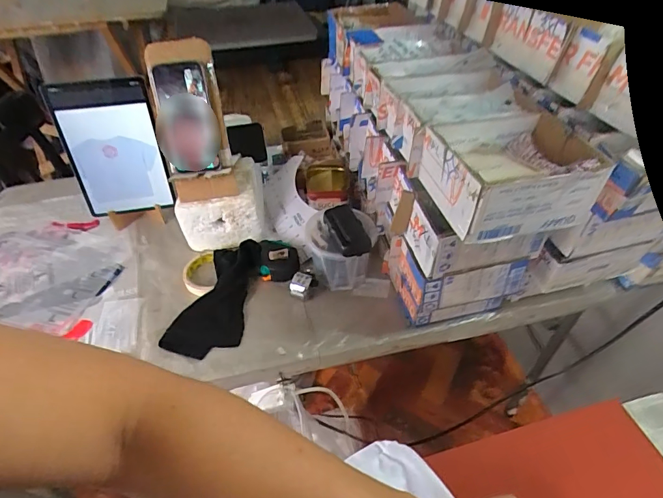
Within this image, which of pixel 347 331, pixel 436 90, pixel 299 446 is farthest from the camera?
pixel 347 331

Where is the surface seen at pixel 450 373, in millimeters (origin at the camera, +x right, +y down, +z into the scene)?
(414, 435, 1473)

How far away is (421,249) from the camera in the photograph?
546 millimetres

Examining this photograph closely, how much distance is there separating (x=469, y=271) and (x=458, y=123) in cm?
18.8

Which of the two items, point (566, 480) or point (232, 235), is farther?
point (232, 235)

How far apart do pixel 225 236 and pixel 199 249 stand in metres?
0.057

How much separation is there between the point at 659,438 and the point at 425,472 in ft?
0.842

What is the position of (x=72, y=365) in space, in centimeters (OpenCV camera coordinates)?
(-15.4, 6.9, 25.2)

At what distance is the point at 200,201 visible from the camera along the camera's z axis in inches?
29.76

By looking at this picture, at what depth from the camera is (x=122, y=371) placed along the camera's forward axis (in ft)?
0.891

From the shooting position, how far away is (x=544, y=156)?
51.1 cm

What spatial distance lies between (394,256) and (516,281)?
0.574ft

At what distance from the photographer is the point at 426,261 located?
52.9 cm

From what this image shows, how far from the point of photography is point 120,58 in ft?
7.456

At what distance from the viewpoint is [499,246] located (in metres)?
0.525

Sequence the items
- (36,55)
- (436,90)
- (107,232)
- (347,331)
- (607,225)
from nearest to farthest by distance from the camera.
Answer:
(607,225) → (436,90) → (347,331) → (107,232) → (36,55)

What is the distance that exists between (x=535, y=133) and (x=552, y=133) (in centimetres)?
2.2

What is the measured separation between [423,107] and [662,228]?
36.2cm

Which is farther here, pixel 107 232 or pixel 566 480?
pixel 107 232

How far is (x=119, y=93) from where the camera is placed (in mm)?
718

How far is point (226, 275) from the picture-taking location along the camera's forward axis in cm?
74.8

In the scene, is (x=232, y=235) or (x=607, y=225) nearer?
(x=607, y=225)

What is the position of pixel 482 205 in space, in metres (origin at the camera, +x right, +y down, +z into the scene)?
(0.149, -0.043, 0.418)
